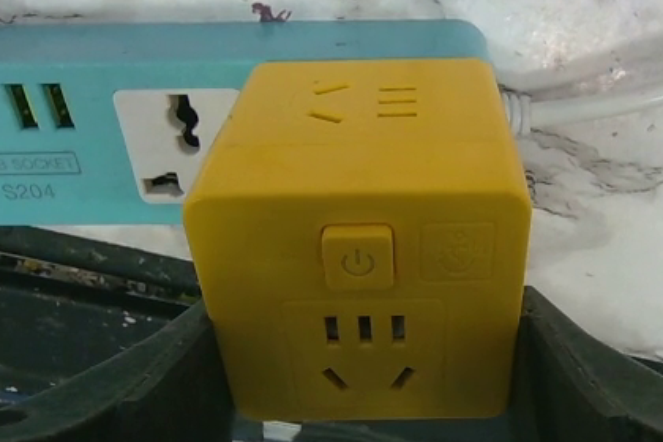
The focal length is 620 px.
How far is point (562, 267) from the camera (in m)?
0.22
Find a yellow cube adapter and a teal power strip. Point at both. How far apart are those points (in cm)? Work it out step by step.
Yellow cube adapter: at (357, 213), depth: about 10.3 cm
Teal power strip: at (13, 120), depth: about 15.9 cm
Difference in the image plane: about 9.7 cm
Depth difference = 15.9 - 10.3 = 5.6 cm
Distance = sqrt(difference in the image plane^2 + depth difference^2) = sqrt(9.7^2 + 5.6^2) = 11.2 cm
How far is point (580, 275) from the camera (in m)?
0.23
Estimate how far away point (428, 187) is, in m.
0.10
